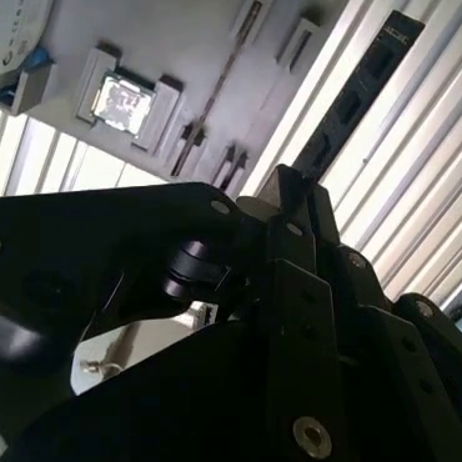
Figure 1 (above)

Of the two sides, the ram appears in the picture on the right.
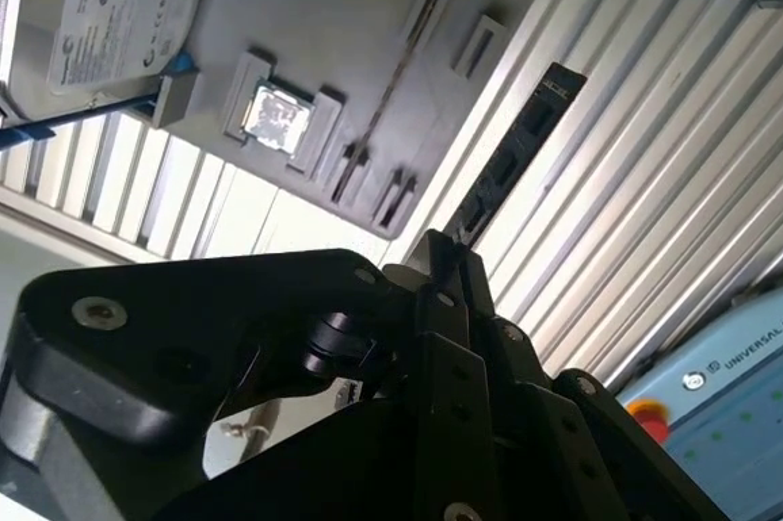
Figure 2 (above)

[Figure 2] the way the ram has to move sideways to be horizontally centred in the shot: left.
